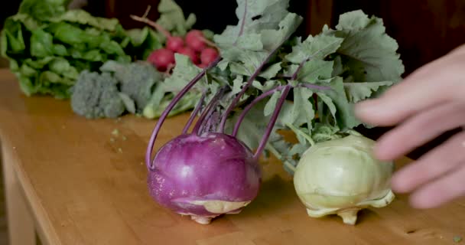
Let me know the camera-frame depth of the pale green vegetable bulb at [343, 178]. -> approximately 713 mm
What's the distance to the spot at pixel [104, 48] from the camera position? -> approximately 1104 mm
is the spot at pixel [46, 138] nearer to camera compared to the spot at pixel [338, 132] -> no
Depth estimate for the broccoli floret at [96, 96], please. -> approximately 1012 mm
